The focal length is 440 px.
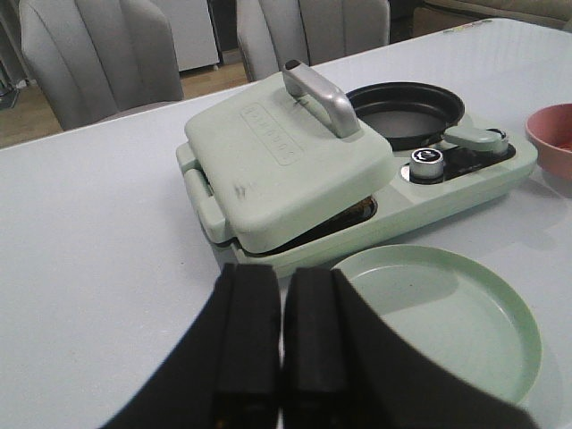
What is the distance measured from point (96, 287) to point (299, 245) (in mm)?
235

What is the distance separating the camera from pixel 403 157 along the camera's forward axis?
50.0 cm

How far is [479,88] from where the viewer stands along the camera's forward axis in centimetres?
76.2

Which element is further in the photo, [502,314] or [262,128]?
[262,128]

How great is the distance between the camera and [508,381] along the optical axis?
0.327m

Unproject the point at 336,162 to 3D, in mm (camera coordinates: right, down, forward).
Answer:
(45, -30, 398)

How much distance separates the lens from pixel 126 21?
155.1 cm

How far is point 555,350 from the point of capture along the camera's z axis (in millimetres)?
351

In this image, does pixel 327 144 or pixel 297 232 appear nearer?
pixel 297 232

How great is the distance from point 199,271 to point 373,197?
7.93 inches

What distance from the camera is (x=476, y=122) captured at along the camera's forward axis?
21.46 inches

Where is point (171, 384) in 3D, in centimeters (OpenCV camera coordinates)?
(-1.8, 3.0, 6.9)

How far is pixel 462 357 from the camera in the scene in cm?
35.0

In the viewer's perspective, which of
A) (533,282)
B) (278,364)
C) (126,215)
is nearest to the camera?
(278,364)

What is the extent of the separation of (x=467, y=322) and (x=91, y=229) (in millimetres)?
450

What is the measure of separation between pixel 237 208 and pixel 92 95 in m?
1.400

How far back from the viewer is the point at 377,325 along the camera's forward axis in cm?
8.5

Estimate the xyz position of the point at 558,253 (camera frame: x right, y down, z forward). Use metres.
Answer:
(0.267, 0.058, 0.435)

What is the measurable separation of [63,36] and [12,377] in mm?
1386

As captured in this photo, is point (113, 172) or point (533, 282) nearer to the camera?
point (533, 282)

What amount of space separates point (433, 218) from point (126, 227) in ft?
1.213

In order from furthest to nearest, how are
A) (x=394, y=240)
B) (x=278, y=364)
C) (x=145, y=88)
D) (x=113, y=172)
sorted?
(x=145, y=88), (x=113, y=172), (x=394, y=240), (x=278, y=364)

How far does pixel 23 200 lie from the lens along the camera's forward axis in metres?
0.643
